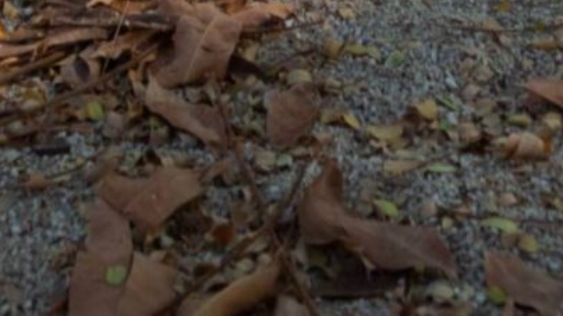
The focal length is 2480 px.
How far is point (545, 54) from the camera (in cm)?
105.6
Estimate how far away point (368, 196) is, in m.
0.973
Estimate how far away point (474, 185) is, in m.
0.981
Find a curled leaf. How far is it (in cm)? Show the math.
Pixel: (367, 231)
Endpoints: (301, 201), (456, 272)
Apparent size = sqrt((456 - 301)^2 + (272 - 201)^2) = 170 px
Real size ≈ 6.5 cm
Distance from the camera = focal length * real size / apparent size = 2480 * 6.5 / 170 = 94.8 cm
